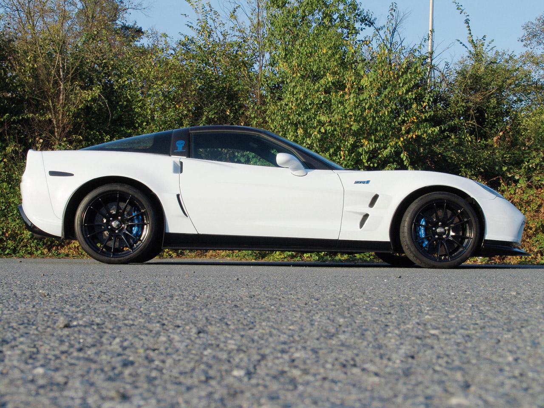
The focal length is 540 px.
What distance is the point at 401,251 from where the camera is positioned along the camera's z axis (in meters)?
5.11

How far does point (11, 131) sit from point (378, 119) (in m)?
8.78

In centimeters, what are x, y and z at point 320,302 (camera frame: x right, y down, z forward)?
(24, 49, 270)

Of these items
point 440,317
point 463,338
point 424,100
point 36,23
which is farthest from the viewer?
point 36,23

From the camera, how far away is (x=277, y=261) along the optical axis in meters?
8.21

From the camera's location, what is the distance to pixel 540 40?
28.6 metres

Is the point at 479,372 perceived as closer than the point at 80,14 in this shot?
Yes

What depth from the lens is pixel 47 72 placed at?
13.5 meters

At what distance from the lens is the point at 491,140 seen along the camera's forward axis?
13.3 metres

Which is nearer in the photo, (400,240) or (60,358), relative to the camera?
(60,358)

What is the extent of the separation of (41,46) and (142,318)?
13209mm

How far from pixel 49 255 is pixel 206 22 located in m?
7.93

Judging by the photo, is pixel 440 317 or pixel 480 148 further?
pixel 480 148

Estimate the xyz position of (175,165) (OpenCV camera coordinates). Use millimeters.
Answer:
(-903, -359, 5051)

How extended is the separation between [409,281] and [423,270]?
47.2 inches

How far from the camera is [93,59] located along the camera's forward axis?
47.7ft

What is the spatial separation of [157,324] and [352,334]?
2.56ft

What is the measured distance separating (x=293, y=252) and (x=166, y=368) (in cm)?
694

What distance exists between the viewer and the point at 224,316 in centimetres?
233

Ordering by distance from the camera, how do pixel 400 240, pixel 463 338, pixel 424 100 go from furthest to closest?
pixel 424 100 → pixel 400 240 → pixel 463 338

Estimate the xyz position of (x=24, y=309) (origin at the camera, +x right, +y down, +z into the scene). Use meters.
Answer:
(-1.13, 0.48, 2.46)

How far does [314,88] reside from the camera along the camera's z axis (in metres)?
9.71

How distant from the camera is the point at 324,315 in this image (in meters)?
2.37
